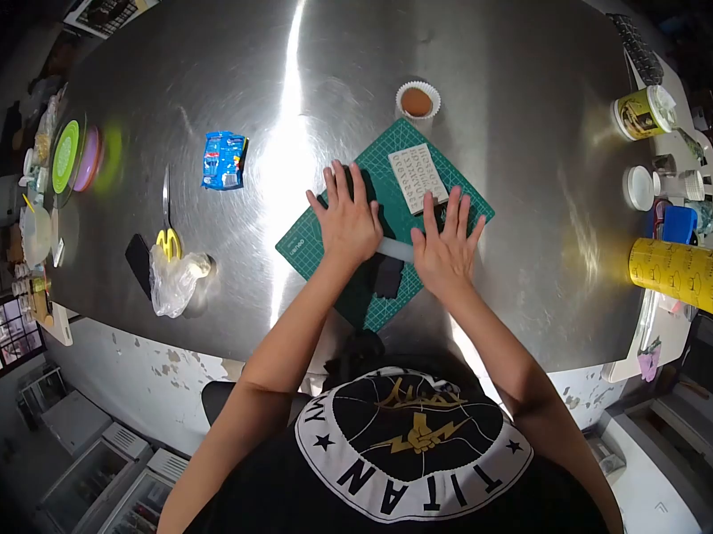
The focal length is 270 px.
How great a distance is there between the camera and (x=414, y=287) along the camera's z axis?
0.44 m

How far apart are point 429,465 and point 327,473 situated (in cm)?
8.1

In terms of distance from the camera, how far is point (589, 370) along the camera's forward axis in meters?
1.25

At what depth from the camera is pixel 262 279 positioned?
1.542ft

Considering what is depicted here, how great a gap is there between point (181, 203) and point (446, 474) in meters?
0.59

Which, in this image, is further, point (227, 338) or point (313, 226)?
point (227, 338)

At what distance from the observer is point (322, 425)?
0.655 feet

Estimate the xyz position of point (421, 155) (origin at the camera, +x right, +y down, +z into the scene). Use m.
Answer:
(0.100, -0.176, 0.394)

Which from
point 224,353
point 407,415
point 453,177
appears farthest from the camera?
point 224,353

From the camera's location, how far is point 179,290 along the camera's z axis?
16.13 inches

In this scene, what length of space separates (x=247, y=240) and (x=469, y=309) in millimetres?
377

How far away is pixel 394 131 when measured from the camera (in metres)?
0.40

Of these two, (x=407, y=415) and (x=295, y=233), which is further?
(x=295, y=233)

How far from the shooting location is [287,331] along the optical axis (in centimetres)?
31.7

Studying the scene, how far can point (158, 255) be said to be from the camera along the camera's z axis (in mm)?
392

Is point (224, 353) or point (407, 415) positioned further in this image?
point (224, 353)

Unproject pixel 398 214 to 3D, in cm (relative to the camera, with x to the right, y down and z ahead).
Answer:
(6.5, -8.2, 42.0)

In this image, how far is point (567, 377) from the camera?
4.046 feet

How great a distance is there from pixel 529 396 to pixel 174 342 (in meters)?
0.66

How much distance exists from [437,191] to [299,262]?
0.25m

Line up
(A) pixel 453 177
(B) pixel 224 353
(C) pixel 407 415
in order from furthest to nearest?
(B) pixel 224 353, (A) pixel 453 177, (C) pixel 407 415

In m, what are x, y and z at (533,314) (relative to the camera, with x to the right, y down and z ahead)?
(0.325, 0.087, 0.422)

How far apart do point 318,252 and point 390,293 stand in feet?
0.44
